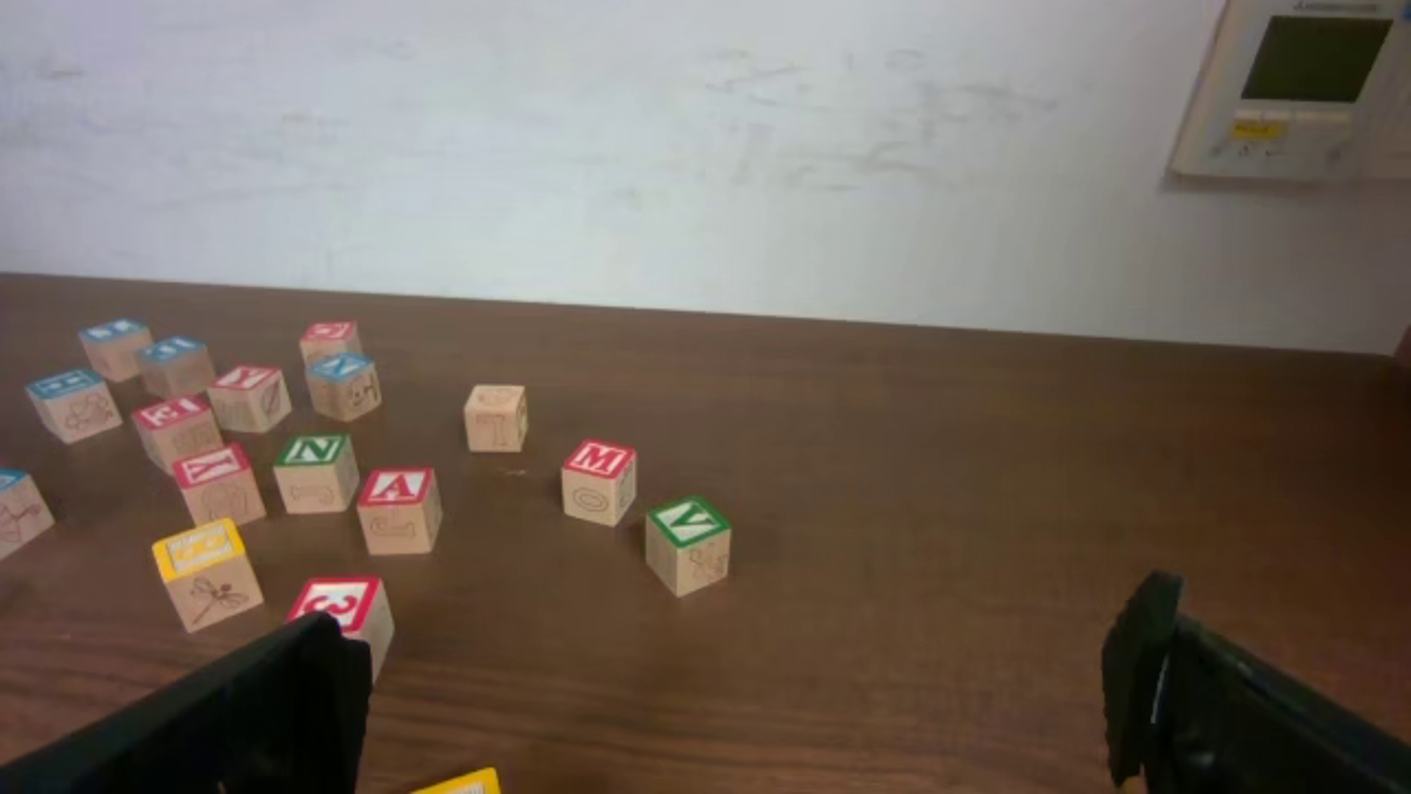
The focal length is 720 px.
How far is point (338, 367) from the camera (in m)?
0.452
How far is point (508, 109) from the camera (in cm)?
56.3
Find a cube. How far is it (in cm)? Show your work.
Position in the image: (203, 563)
Opposite edges: (190, 531), (225, 619)
Size in pixels = √((225 - 190)² + (619 - 531)²) = 95 px
Actual size ≈ 4.2 cm
Depth = focal length × actual size / size in pixels = 720 × 4.2 / 95 = 31.8 cm
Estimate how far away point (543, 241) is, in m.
0.615
